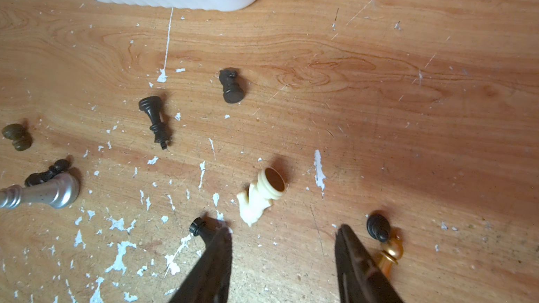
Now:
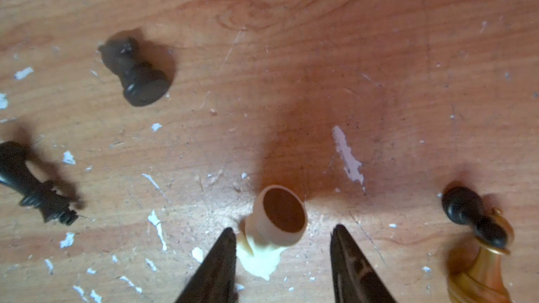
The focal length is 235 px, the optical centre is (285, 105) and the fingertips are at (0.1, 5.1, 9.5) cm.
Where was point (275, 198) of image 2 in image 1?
[272, 173]
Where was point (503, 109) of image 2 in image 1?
[412, 174]
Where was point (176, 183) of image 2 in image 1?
[223, 150]
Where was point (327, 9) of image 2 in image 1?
[329, 89]
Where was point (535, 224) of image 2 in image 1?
[426, 262]
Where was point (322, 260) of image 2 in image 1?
[285, 232]
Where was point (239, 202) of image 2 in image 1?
[251, 174]
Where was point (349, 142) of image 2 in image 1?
[322, 161]
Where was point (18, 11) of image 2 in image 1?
[193, 44]
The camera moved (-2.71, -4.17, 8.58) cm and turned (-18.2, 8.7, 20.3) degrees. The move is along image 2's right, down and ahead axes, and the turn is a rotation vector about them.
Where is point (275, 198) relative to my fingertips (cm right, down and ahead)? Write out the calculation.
Match in image 1: (272, 173)
Lens distortion: small
With the camera's turn undone = (272, 173) rotated by (18.2, -8.7, -20.3) degrees = (248, 105)
Parallax in y = 105 - 198 = -93 px
Pixels from centre = 105 - 105 = 0 px
Depth = (focal length * move down - pixels from centre * move ahead) / parallax = (235 * (-4.17) - 0 * 8.58) / (-93) = (-979.95 - 0) / (-93) = -979.95 / (-93) = 10.5 cm
Right of the camera ~ -0.4 cm
Down from the camera ~ 3.9 cm
From the fingertips = (right, down, depth) - fingertips = (-0.4, 3.9, 10.5) - (0.1, 5.1, 9.5) = (-0.5, -1.2, 1.0) cm
Between the fingers? maybe
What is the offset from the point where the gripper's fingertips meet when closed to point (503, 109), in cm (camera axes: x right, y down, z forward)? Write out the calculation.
Match in image 1: (412, 174)
Lens distortion: small
With the camera's turn undone = (412, 174) rotated by (18.2, -8.7, -20.3) degrees = (370, 59)
Parallax in x = 370 - 503 = -133 px
Pixels from centre = 370 - 285 = 85 px
Depth = (focal length * move right - pixels from centre * move ahead) / parallax = (235 * (-2.71) - 85 * 8.58) / (-133) = (-636.85 - 729.3) / (-133) = -1366.15 / (-133) = 10.3 cm
Right of the camera = (x - centre x) * depth / focal length = (503 - 285) * 10.3 / 235 = 9.6 cm
Down from the camera = (y - centre y) * depth / focal length = (109 - 105) * 10.3 / 235 = 0.2 cm
From the fingertips = (right, down, depth) - fingertips = (9.6, 0.2, 10.3) - (0.1, 5.1, 9.5) = (9.5, -4.9, 0.8) cm
Between the fingers? no
